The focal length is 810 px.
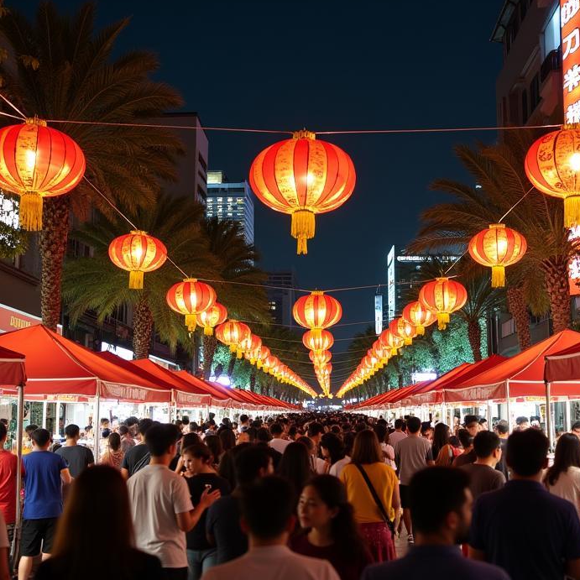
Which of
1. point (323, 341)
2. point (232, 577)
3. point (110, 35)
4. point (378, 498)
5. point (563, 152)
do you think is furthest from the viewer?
point (323, 341)

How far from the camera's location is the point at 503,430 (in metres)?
13.0

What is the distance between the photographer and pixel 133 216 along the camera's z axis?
27458mm

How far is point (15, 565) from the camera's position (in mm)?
9437

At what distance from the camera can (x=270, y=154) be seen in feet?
33.9

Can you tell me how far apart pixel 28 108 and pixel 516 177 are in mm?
12140

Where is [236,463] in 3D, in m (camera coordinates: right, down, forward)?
(-0.36, 1.15, 5.34)

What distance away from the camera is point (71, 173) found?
10.6m

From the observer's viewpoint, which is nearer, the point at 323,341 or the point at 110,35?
the point at 110,35

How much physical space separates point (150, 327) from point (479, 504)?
85.9 ft

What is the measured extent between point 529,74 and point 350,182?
34967 mm

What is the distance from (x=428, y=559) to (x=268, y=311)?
3775 cm

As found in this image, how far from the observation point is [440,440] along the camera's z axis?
41.1ft

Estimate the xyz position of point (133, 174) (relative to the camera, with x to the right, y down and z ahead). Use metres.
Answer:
(-3.95, -2.90, 20.71)

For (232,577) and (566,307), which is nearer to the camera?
(232,577)

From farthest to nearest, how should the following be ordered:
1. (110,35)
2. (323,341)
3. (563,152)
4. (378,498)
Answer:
(323,341) → (110,35) → (563,152) → (378,498)

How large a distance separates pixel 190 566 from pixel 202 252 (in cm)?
2298

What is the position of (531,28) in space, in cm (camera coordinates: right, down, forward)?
(1193, -1288, 4056)

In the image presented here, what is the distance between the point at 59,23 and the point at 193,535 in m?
15.7

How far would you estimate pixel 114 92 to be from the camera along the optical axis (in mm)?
19598

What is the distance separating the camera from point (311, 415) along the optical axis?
42.0 meters

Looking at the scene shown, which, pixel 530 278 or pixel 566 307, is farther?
pixel 530 278

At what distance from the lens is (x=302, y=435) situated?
15.3m
